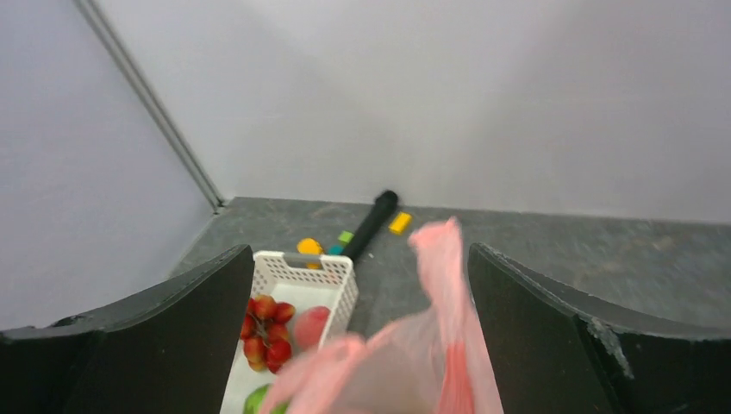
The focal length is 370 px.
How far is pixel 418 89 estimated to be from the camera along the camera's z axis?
25.22 inches

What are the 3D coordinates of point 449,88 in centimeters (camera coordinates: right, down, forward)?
(14.3, -20.1, 62.0)

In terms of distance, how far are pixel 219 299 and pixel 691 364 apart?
0.361 ft

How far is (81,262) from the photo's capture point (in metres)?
0.757

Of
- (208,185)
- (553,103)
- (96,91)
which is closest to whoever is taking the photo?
(553,103)

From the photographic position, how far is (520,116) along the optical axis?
612 millimetres

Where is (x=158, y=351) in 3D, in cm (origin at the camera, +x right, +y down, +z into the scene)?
(-4.5, 3.1, 8.1)

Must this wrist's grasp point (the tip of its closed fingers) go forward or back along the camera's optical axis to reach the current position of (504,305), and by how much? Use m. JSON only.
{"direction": "back", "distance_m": 0.037}

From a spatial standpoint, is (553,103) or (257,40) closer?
(553,103)

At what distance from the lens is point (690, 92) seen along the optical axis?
19.99 inches

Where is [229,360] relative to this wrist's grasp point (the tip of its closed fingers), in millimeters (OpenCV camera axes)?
(-43, 33, -26)

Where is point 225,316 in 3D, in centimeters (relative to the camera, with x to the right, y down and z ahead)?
(-4.4, 3.5, 11.9)

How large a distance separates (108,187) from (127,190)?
4.3 cm

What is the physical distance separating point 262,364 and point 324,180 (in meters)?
0.428

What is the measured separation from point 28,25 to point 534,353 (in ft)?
3.014

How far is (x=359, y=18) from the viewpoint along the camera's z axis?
0.593m

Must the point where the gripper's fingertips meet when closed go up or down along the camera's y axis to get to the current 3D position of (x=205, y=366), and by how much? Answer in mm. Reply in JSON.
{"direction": "down", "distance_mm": 28}

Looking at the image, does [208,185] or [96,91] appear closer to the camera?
[96,91]

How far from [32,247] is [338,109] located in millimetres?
621

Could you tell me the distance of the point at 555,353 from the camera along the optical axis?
0.272ft

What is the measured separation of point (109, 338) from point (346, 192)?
814mm

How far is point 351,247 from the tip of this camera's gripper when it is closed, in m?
0.592

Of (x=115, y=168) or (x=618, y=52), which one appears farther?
(x=115, y=168)

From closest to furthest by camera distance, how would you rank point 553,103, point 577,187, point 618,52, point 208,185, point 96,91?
1. point 618,52
2. point 553,103
3. point 577,187
4. point 96,91
5. point 208,185

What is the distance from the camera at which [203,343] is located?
104 millimetres

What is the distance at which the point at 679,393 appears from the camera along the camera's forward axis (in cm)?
5.4

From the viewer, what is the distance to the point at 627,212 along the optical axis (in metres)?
0.664
